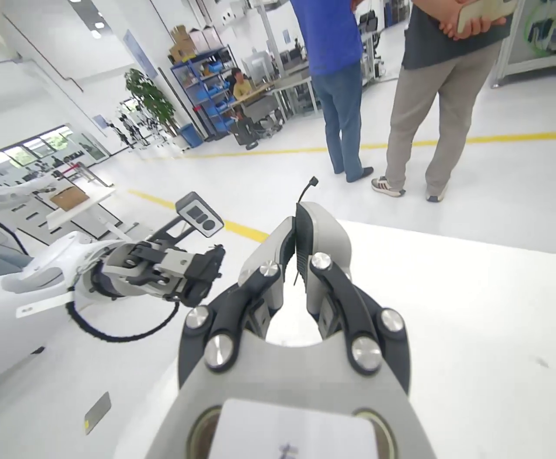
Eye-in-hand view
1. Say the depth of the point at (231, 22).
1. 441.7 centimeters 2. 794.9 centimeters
1
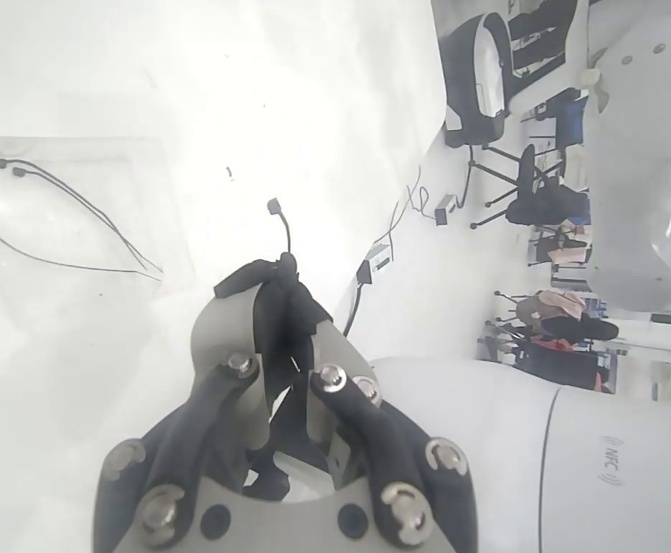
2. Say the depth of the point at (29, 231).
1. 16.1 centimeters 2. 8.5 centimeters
1
